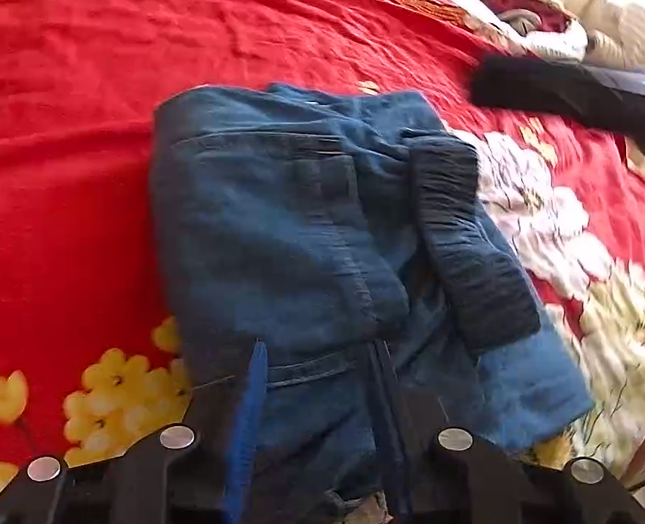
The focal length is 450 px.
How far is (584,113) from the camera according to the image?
0.117 meters

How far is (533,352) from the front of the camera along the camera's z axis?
0.208 meters

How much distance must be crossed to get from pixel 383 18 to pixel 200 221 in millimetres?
433

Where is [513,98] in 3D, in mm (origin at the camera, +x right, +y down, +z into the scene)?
(64, -54, 132)

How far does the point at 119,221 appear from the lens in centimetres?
18.6

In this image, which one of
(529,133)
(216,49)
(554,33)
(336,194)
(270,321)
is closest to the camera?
(270,321)

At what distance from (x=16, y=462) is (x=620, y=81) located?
0.233 metres

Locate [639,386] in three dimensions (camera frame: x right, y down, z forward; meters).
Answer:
(0.213, 0.086, 0.236)

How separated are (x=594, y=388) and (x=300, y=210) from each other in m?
0.205

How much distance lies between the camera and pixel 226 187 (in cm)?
16.1

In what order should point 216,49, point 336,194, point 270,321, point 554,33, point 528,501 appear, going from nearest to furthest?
point 528,501
point 270,321
point 336,194
point 216,49
point 554,33

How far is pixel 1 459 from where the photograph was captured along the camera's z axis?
0.371 feet

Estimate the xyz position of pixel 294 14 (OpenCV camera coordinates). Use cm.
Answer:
(-2.8, -25.0, 40.0)

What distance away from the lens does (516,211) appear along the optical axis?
0.295m

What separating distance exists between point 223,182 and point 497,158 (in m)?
0.240

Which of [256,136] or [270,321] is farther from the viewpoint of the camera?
[256,136]

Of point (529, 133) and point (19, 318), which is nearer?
point (19, 318)

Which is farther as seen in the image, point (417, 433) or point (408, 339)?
point (408, 339)

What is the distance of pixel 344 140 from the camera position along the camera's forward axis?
0.180 m

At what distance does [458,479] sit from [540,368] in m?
0.160

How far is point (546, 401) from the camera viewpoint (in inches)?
7.51

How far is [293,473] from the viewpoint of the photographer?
11.9 cm

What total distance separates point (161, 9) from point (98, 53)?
0.100 m
